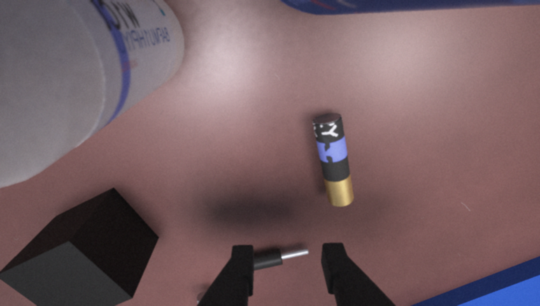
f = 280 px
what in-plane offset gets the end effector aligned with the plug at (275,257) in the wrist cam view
left by 0.5 cm; down by 2.6 cm

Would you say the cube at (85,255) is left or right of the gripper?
left

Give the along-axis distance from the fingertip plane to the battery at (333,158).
~1.7 cm

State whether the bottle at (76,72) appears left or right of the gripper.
left

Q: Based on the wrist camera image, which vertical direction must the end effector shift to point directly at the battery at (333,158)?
up

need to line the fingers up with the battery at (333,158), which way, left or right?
right

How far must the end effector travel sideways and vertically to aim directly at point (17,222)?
left by 15.7 cm; up by 0.1 cm

